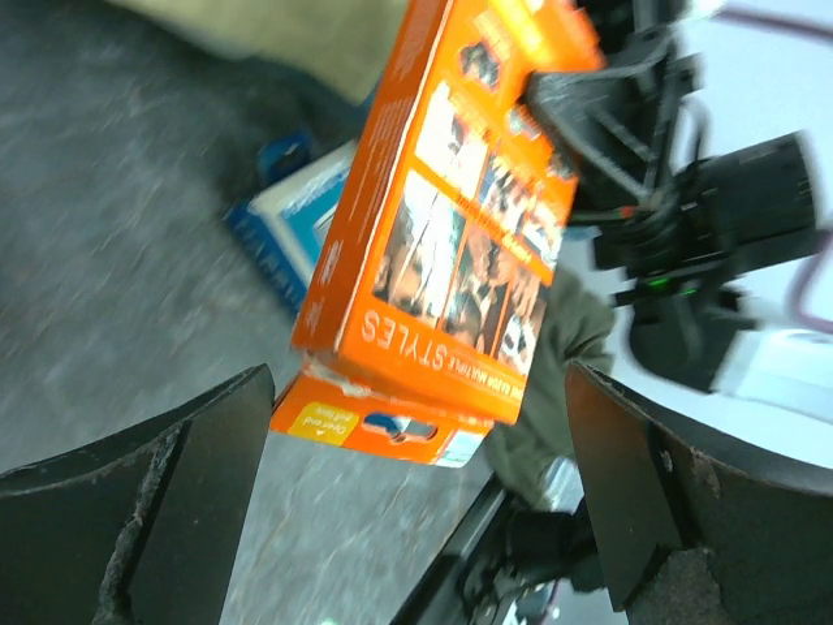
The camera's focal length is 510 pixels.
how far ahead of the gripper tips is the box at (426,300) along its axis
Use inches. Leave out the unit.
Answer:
1.0
